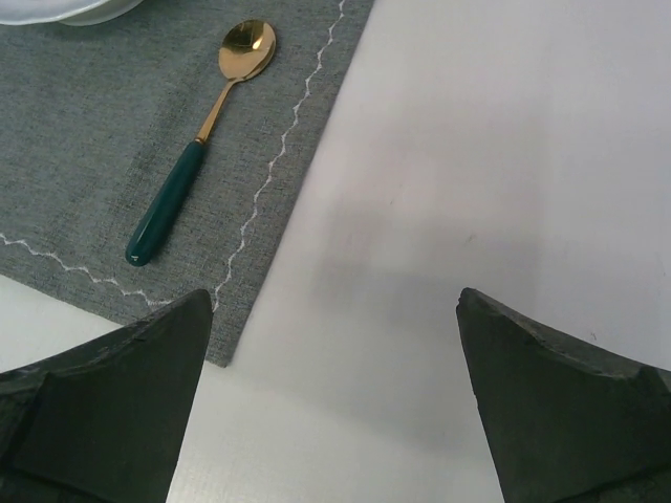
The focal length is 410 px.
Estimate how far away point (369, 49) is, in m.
0.267
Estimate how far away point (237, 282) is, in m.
0.225
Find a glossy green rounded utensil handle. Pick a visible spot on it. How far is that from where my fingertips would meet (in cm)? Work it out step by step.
Where the fingertips would meet: at (333, 297), depth ~ 14.9 cm
Glossy green rounded utensil handle: at (154, 225), depth ~ 23.5 cm
Ahead = object depth - fingertip depth = 23.5 - 14.9 = 8.6 cm
Right of the fingertips ~ -10.4 cm
Down from the fingertips ~ -3.2 cm
Straight-line distance = sqrt(ahead**2 + right**2 + down**2) = sqrt(8.6**2 + (-10.4)**2 + (-3.2)**2) = 13.9 cm
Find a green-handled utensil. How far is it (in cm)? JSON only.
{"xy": [247, 46], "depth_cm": 26.9}
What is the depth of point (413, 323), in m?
0.203
